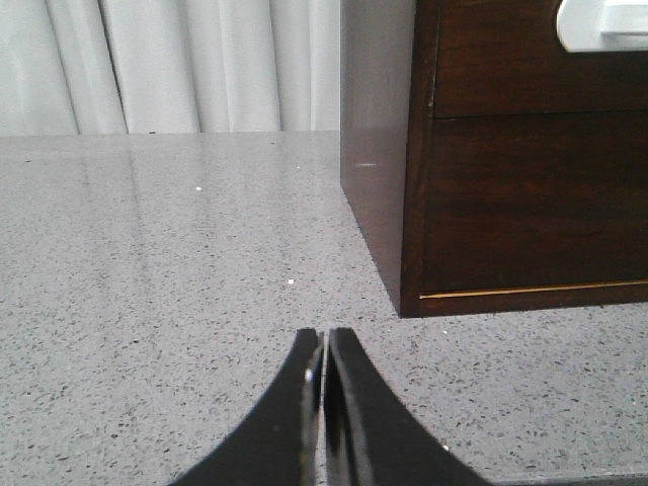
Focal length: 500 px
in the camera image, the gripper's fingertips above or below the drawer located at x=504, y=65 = Below.
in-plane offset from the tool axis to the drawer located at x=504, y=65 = 89 mm right / 58 mm up.
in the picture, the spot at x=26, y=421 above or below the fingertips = Below.
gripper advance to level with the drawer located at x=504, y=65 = 155 mm.
